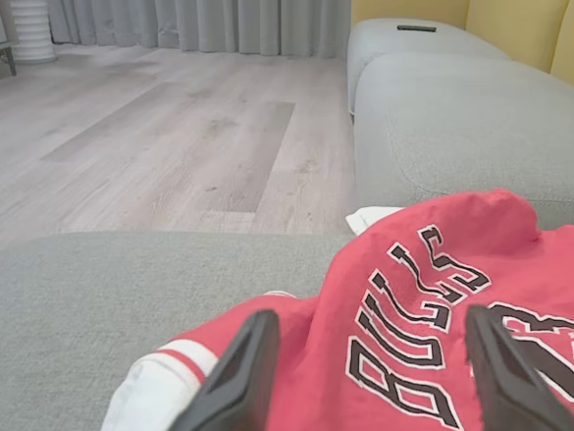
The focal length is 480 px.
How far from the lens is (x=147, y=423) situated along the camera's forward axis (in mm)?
172

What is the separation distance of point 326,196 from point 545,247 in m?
1.053

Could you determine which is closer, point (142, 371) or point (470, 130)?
point (142, 371)

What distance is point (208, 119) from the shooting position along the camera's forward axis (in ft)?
6.913

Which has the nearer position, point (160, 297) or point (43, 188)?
point (160, 297)

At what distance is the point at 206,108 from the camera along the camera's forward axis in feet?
7.389

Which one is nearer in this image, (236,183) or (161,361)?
(161,361)

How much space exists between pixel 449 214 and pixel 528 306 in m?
0.085

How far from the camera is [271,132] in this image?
1947 mm

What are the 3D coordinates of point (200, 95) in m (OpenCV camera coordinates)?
(-0.399, -0.564, 2.487)

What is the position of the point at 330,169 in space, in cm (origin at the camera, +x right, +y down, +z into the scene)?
(14.3, -14.8, 159.4)

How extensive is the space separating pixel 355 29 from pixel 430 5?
1.665 feet

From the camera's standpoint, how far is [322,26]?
3.565 metres

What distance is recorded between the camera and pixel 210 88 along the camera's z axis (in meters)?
2.613

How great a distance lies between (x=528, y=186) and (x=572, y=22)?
1066 millimetres

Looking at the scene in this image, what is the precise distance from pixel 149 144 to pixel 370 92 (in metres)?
0.912

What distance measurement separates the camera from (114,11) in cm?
368.8

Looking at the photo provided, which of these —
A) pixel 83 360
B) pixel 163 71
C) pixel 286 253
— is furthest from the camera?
pixel 163 71

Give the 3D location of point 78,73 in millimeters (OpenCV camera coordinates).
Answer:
(-1096, -749, 2884)

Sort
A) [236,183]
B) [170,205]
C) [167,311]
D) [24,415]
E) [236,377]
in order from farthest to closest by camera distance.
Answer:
[236,183], [170,205], [167,311], [24,415], [236,377]

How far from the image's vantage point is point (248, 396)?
0.256ft

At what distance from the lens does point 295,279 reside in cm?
34.4

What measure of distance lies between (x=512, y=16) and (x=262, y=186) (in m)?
1.208
